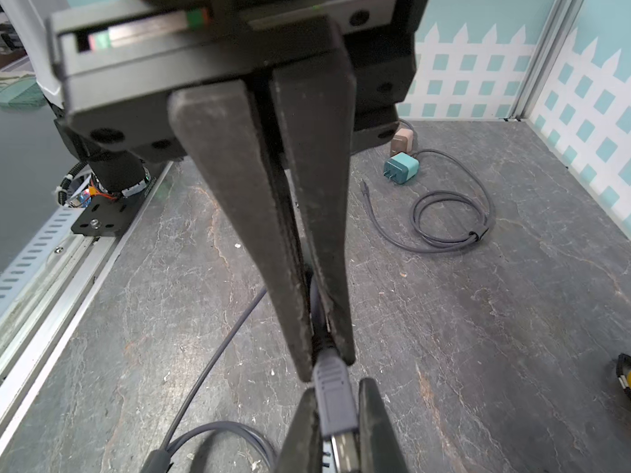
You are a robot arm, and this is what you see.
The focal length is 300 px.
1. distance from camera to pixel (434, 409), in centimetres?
27.6
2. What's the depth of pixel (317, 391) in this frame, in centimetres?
8.2
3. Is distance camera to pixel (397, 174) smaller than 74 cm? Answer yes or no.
Yes.
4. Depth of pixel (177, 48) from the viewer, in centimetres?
7.6
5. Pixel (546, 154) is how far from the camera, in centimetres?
54.6
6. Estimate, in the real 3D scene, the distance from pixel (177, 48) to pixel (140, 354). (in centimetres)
32.8
